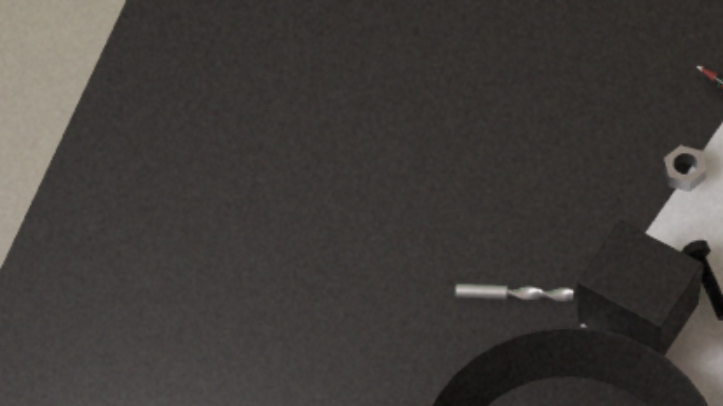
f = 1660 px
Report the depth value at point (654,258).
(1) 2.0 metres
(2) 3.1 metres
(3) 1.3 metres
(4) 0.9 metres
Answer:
3
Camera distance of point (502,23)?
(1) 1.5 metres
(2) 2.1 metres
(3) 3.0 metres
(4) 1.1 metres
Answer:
1
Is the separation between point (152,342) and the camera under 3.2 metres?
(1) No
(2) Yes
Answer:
2
